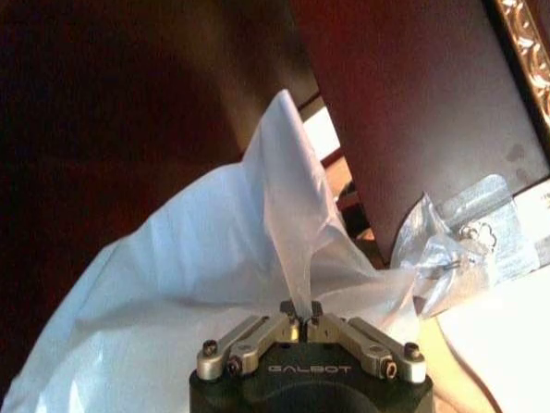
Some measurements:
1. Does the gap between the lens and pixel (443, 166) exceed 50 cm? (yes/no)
no
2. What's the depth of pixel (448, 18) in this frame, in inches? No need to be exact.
9 in
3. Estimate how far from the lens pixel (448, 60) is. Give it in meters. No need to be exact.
0.22 m
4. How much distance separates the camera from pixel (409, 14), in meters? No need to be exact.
0.23 m
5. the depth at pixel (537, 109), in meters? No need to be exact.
0.20 m
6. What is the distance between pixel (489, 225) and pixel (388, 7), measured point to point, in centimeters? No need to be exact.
15 cm
